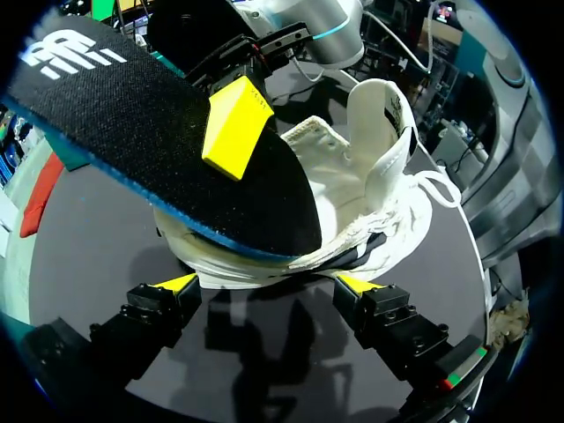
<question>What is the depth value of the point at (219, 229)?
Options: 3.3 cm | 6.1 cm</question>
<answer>6.1 cm</answer>
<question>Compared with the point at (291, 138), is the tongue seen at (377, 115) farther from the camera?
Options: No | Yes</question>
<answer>No</answer>
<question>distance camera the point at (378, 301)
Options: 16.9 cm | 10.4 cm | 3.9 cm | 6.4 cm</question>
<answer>6.4 cm</answer>
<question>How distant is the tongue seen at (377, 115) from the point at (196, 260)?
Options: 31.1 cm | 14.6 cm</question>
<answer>14.6 cm</answer>
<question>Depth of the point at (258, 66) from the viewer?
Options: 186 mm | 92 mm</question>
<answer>92 mm</answer>
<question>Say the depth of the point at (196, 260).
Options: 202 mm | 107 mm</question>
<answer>107 mm</answer>
